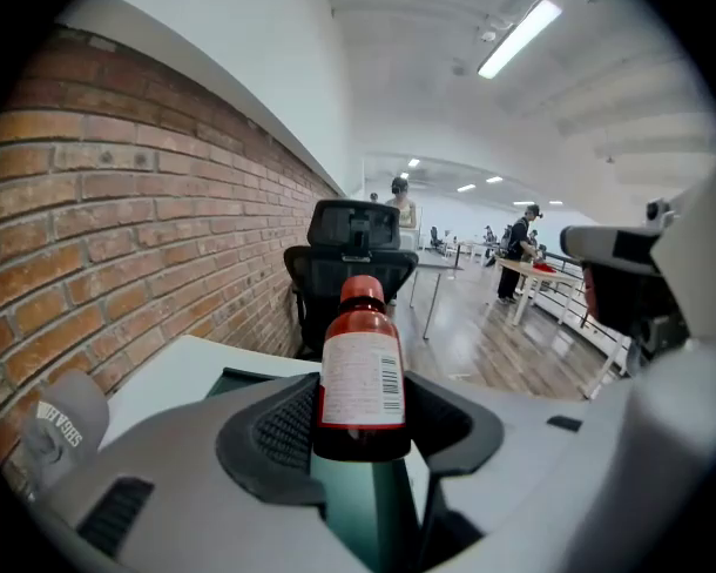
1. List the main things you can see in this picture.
There is a bottle, a black office chair, a grey cap, a brick wall, several tables and some people.
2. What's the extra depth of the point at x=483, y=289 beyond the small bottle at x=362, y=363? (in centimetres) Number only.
327.2
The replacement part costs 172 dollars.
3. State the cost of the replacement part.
172 dollars
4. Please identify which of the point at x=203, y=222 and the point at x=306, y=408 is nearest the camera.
point at x=306, y=408
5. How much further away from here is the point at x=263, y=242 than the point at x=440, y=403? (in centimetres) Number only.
72.3
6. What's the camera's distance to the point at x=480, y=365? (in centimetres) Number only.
140.4
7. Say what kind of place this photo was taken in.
It was taken in a large, bright indoor workspace with white walls, a brick section and a wood-look floor.
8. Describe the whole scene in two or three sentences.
A gripper holds a reddish-brown bottle with a red cap and a white label with a barcode. Behind it are a black mesh office chair and a brick wall on the left. Farther back, a few people stand near tables in a bright room with a wood-look floor.
